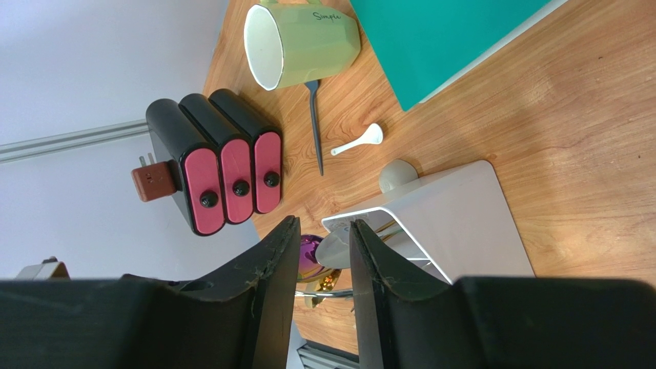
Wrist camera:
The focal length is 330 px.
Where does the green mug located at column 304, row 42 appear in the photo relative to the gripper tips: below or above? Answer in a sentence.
In the photo, the green mug located at column 304, row 42 is above the gripper tips.
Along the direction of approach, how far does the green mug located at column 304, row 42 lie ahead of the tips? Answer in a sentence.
Projected onto the approach axis, the distance from the fingertips to the green mug located at column 304, row 42 comes to 22.5 centimeters.
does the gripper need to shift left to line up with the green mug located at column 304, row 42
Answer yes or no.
yes
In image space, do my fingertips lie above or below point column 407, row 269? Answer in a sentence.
In the picture, the fingertips are above point column 407, row 269.
